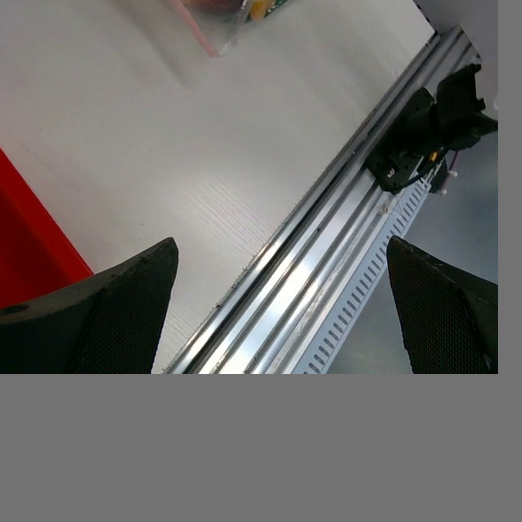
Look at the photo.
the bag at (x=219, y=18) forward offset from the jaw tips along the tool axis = 33.7 cm
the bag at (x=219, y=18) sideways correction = 7.3 cm left
